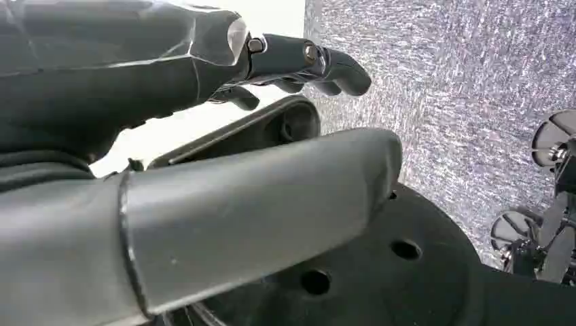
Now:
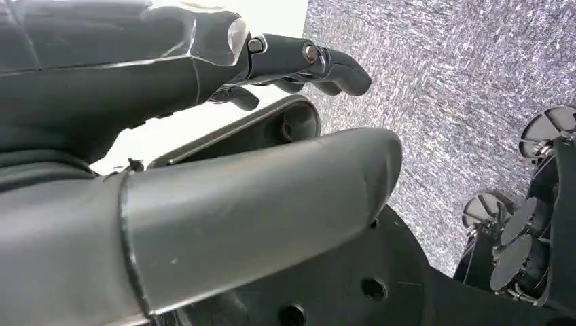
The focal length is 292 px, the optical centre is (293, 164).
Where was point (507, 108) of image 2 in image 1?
[510, 122]
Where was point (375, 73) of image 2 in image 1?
[373, 111]
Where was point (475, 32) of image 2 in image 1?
[462, 59]
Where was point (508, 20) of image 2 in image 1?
[490, 43]
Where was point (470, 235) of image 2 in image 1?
[504, 258]
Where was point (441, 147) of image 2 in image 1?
[453, 171]
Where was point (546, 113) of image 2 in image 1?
[551, 119]
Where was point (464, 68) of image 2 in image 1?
[458, 93]
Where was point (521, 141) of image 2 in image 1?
[533, 151]
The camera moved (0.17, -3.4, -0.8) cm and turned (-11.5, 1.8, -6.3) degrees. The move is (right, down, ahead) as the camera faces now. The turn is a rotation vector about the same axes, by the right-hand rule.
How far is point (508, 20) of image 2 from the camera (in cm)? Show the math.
Same point in image 1: (490, 43)
Lens distortion: small
Without the rotation = (490, 43) rotated by (11.5, -1.8, 6.3) degrees = (513, -4)
Disparity in y = -4 - 20 = -24 px
Pixels from centre = -4 - 164 = -168 px
Depth = (focal length · move down - pixels from centre · move ahead) / disparity = (292 · (-3.4) - (-168) · (-0.8)) / (-24) = (-992.8 - 134.4) / (-24) = -1127.2 / (-24) = 47.0 cm
